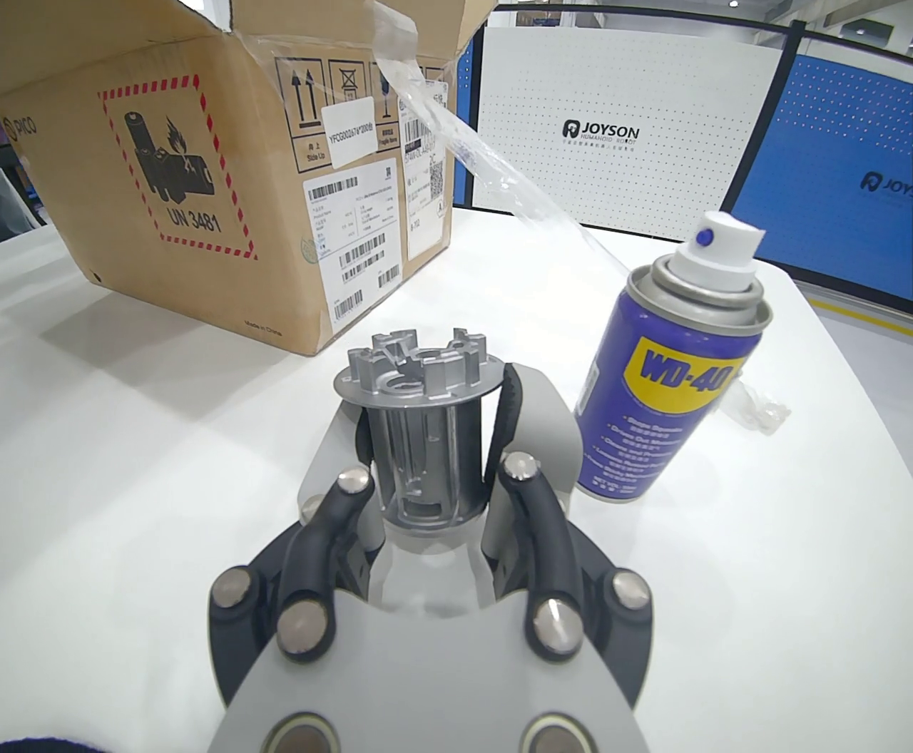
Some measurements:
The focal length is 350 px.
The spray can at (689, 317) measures 4 centimetres across.
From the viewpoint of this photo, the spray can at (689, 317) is 9 centimetres away.
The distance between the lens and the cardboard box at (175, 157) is 17 centimetres.
